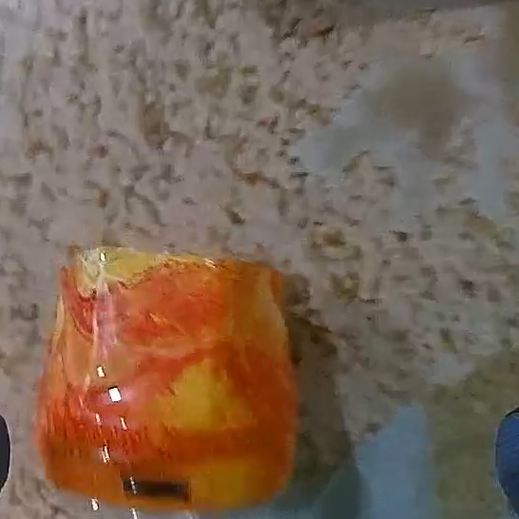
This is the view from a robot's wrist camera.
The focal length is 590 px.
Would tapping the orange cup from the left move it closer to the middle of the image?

Yes

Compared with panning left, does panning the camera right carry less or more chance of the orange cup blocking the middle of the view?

Less

